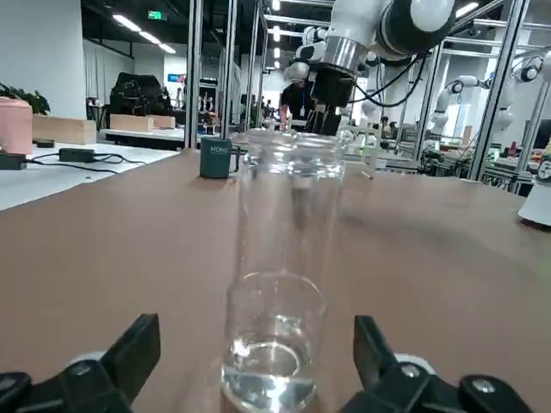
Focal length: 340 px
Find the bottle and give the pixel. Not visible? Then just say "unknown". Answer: (277, 284)
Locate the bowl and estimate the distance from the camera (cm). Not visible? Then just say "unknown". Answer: unknown
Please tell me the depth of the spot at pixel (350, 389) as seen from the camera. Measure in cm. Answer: 21.8 cm
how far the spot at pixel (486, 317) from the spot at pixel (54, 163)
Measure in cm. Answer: 100.1 cm
